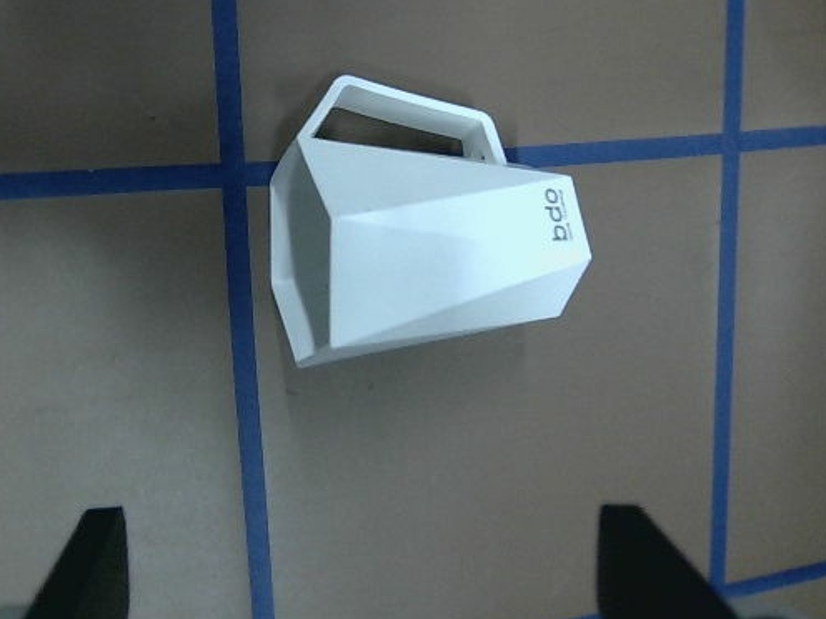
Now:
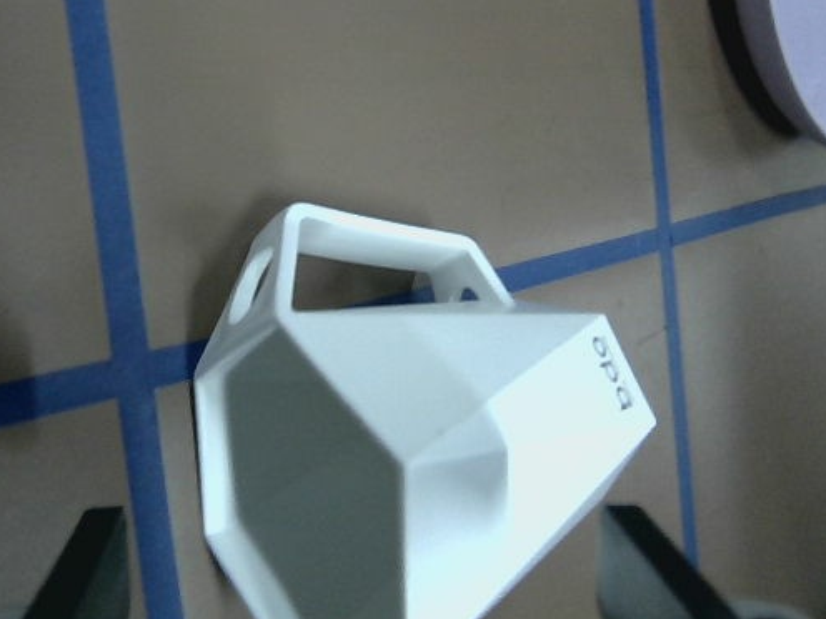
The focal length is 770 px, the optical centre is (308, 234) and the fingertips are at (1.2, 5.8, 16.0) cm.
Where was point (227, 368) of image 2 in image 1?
[282, 174]
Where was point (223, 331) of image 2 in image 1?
[290, 155]
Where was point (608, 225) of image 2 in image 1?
[663, 125]
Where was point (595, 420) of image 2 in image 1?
[524, 240]
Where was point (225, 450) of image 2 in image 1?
[286, 231]
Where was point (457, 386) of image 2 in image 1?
[396, 190]
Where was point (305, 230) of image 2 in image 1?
[347, 93]
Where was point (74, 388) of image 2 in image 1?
[196, 177]
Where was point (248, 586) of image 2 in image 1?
[289, 320]
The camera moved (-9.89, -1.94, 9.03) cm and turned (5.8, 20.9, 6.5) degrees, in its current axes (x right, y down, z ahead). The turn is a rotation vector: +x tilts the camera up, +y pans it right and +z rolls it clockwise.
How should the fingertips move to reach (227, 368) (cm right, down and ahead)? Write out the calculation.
Same point in image 1: (282, 174)
Lens distortion: small
Without the rotation = (282, 174) rotated by (-5.8, -20.9, -6.5) degrees = (-18, 272)
Shift in x = -18 - 227 = -245 px
Pixels from centre = -18 - 308 = -326 px
Depth = (focal length * move right - pixels from centre * move ahead) / shift = (770 * (-9.89) - (-326) * 9.03) / (-245) = (-7615.3 - (-2943.78)) / (-245) = -4671.52 / (-245) = 19.1 cm
Right of the camera = (x - centre x) * depth / focal length = (227 - 308) * 19.1 / 770 = -2.0 cm
Down from the camera = (y - centre y) * depth / focal length = (368 - 234) * 19.1 / 770 = 3.3 cm
Offset = (right, down, depth) - fingertips = (-2.0, 3.3, 19.1) - (1.2, 5.8, 16.0) = (-3.2, -2.5, 3.1) cm
Would closing now pinch that exact spot? no
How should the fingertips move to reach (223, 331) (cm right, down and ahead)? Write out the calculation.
Same point in image 1: (290, 155)
Lens distortion: small
Without the rotation = (290, 155) rotated by (-5.8, -20.9, -6.5) degrees = (-11, 250)
Shift in x = -11 - 223 = -234 px
Pixels from centre = -11 - 308 = -319 px
Depth = (focal length * move right - pixels from centre * move ahead) / shift = (770 * (-9.89) - (-319) * 9.03) / (-234) = (-7615.3 - (-2880.57)) / (-234) = -4734.73 / (-234) = 20.2 cm
Right of the camera = (x - centre x) * depth / focal length = (223 - 308) * 20.2 / 770 = -2.2 cm
Down from the camera = (y - centre y) * depth / focal length = (331 - 234) * 20.2 / 770 = 2.5 cm
Offset = (right, down, depth) - fingertips = (-2.2, 2.5, 20.2) - (1.2, 5.8, 16.0) = (-3.4, -3.3, 4.2) cm
Would closing now pinch that exact spot? no
